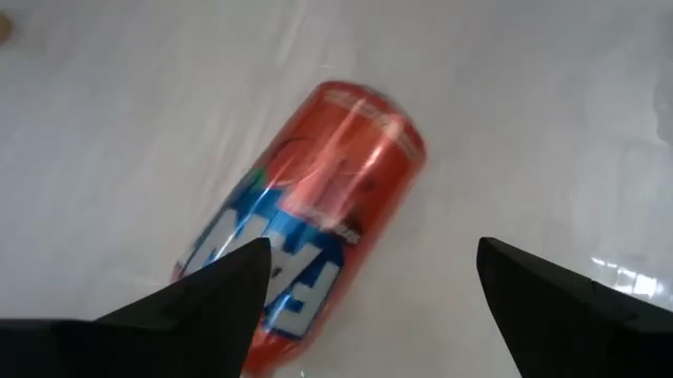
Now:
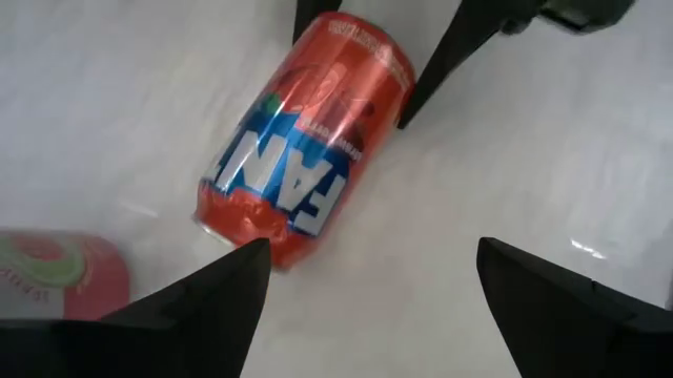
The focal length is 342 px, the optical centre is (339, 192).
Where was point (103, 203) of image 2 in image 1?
[75, 304]
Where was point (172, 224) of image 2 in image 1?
hidden
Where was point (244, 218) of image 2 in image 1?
hidden
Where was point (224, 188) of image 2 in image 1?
hidden
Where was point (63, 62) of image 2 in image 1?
[31, 156]
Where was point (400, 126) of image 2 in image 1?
moved
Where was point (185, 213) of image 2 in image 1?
hidden
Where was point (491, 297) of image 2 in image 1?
on the gripper
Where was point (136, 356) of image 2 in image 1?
on the gripper
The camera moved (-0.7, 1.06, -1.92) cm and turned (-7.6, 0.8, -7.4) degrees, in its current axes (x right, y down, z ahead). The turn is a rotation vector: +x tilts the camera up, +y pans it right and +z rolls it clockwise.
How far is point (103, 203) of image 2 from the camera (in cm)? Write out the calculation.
In image 1: (75, 304)
Lens distortion: small
Without the rotation = (75, 304) rotated by (7.6, -0.8, 7.4) degrees = (65, 223)
Shift in x = 65 - 103 = -38 px
Pixels from centre = 65 - 339 = -274 px
Depth = (focal length * move right - pixels from centre * move ahead) / shift = (342 * (-0.7) - (-274) * (-1.92)) / (-38) = (-239.4 - 526.08) / (-38) = -765.48 / (-38) = 20.1 cm
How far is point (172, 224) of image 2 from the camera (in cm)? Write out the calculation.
In image 1: hidden, so can't triangulate
Estimated depth ~ 20.3 cm
